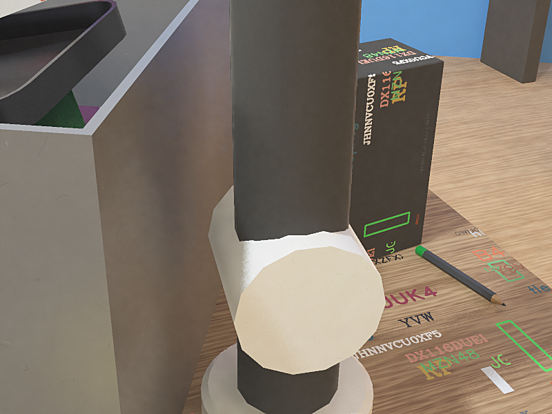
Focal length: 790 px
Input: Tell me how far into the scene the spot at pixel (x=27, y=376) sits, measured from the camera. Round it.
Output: 32 centimeters
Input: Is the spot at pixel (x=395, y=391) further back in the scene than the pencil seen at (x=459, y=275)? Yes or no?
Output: No
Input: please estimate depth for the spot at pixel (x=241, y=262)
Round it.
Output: 36 centimeters
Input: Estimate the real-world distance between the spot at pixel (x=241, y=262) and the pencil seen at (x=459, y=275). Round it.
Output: 26 centimeters
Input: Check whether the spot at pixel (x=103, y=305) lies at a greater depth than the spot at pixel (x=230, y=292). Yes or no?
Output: No
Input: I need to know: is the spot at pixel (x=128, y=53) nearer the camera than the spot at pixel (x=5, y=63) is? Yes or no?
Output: No
